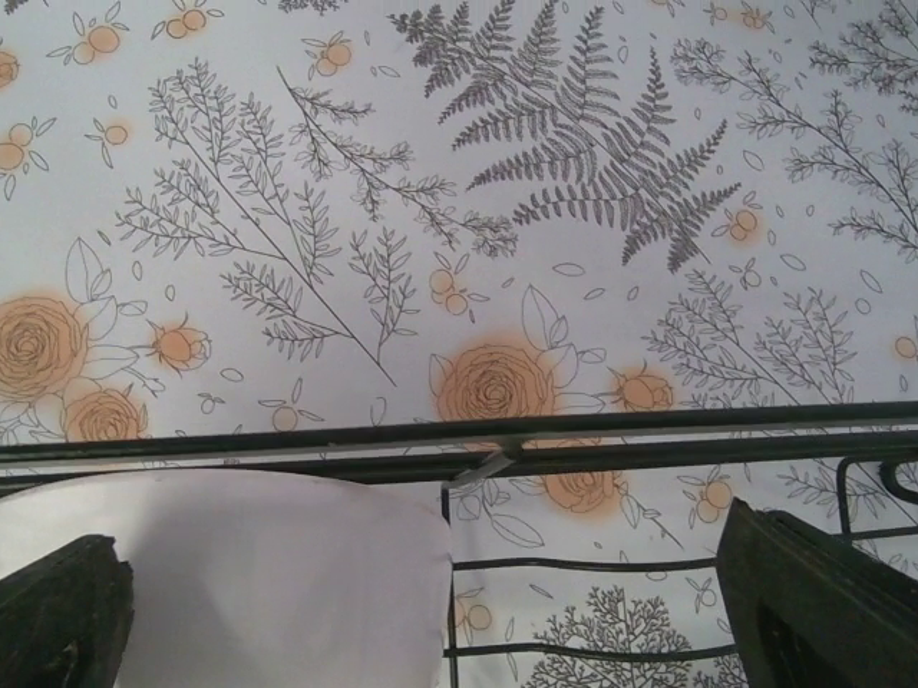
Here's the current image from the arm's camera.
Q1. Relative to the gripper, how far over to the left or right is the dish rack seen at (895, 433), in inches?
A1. 7.1 inches right

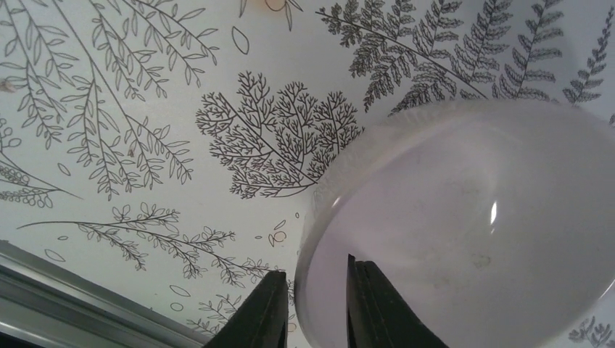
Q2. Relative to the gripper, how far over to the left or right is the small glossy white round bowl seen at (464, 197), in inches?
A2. 2.5 inches right

